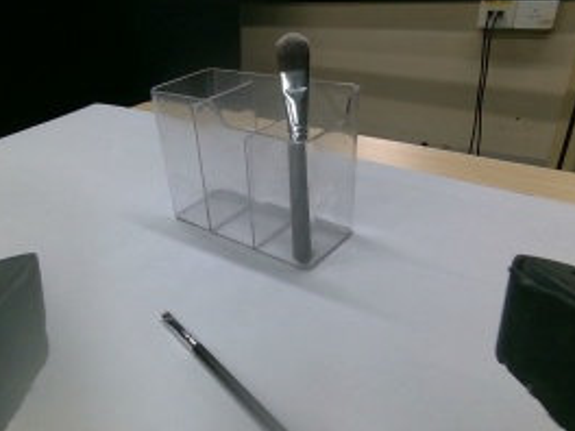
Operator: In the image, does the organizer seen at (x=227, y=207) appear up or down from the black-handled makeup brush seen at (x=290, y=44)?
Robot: Down.
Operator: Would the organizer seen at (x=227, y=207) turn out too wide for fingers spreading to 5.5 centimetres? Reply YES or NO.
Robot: YES.
